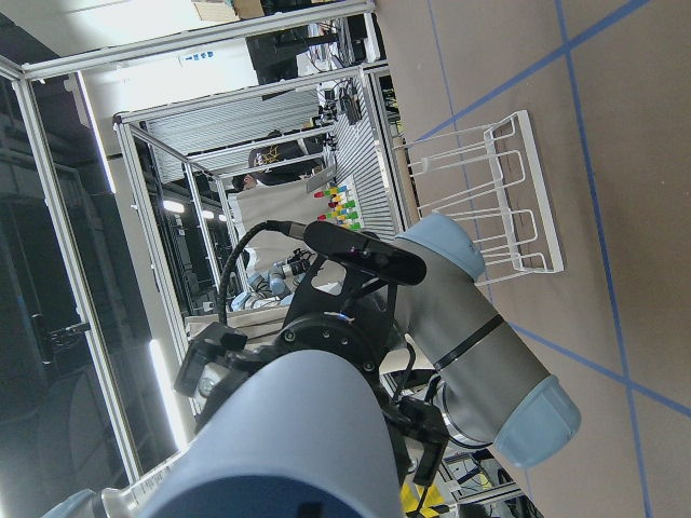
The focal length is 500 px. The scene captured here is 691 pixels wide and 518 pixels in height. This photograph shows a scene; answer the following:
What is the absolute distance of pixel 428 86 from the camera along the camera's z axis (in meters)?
1.052

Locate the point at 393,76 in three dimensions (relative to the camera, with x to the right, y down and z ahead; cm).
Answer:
(12.5, -47.3, 129.9)

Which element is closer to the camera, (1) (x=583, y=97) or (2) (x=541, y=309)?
(1) (x=583, y=97)

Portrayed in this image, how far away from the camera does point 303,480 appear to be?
0.408ft

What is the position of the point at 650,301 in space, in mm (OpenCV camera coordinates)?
(321, 47, 523)

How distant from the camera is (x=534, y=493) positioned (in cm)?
101.6

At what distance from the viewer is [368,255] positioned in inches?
13.07

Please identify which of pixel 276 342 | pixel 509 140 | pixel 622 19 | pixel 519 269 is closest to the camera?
pixel 276 342

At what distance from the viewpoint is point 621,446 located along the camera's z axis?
647mm

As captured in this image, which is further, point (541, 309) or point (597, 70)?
point (541, 309)

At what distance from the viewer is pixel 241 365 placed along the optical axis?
0.244m

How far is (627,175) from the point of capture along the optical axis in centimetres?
50.9

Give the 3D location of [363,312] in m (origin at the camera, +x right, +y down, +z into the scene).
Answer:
(0.012, 0.039, 0.350)

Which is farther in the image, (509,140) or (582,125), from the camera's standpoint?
(509,140)

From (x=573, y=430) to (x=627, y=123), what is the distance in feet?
0.984

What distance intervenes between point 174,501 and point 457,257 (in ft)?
1.169

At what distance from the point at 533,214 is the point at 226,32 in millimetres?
927

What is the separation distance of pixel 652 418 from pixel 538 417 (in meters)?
0.250

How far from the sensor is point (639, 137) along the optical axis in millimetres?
479

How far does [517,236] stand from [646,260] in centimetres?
29.3

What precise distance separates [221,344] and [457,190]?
2.786ft

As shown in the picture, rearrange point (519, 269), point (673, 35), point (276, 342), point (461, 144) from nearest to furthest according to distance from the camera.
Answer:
point (276, 342), point (673, 35), point (519, 269), point (461, 144)

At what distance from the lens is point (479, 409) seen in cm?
43.3
